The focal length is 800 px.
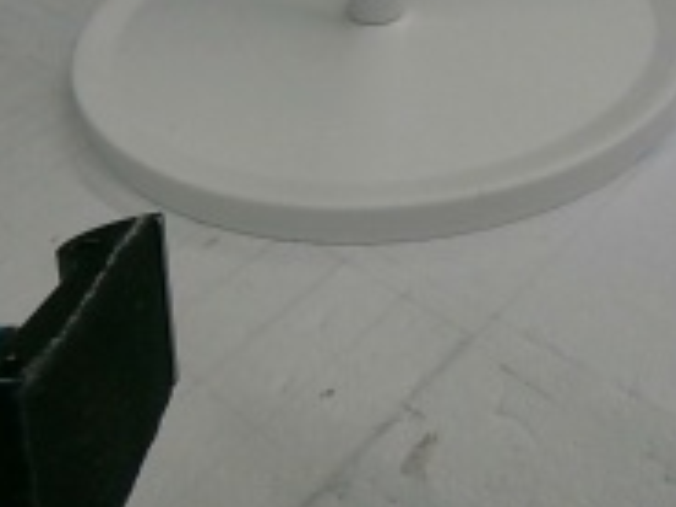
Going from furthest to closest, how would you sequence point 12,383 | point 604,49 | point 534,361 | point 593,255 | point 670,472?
point 604,49 → point 593,255 → point 534,361 → point 670,472 → point 12,383

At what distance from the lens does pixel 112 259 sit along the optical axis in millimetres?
86

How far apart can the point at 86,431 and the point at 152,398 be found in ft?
0.057

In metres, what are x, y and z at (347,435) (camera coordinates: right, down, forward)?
(0.002, 0.037, 0.165)

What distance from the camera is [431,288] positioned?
19.2 centimetres

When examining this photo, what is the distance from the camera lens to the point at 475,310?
0.186m

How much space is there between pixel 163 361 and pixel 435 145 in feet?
0.433

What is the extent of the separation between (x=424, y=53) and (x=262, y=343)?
0.373ft

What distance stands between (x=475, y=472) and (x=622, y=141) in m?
0.103

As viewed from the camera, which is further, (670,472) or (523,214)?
(523,214)

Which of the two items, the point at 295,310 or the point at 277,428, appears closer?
the point at 277,428

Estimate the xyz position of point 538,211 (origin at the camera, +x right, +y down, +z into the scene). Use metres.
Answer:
(0.052, -0.011, 0.207)

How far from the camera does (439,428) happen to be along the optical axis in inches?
6.47

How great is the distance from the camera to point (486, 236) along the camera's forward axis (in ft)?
0.669

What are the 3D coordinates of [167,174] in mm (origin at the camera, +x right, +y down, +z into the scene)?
(-46, -21, 216)

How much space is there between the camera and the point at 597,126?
214mm

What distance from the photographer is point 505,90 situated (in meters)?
0.230

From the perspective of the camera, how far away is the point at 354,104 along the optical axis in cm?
23.1

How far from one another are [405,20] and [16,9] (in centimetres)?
17.1

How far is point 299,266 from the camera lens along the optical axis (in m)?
0.202

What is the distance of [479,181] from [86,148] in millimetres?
124

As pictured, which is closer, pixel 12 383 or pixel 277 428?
pixel 12 383

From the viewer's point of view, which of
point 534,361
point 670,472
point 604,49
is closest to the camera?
point 670,472
